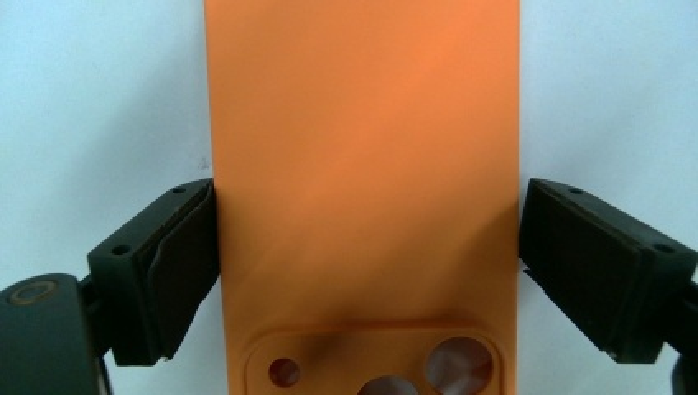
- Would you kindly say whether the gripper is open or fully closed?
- Open around an object, not fully closed
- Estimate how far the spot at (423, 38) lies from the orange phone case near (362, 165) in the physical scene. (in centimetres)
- 3.1 cm
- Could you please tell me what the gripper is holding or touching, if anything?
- The gripper's fingers are on either side of an orange phone case, apparently gripping it.
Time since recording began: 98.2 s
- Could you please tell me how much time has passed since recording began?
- 98.2 seconds have passed since recording began.
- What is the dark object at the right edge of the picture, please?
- A black gripper finger
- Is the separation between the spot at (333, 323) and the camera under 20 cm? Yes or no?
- Yes
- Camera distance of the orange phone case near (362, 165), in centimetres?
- 8.1 cm
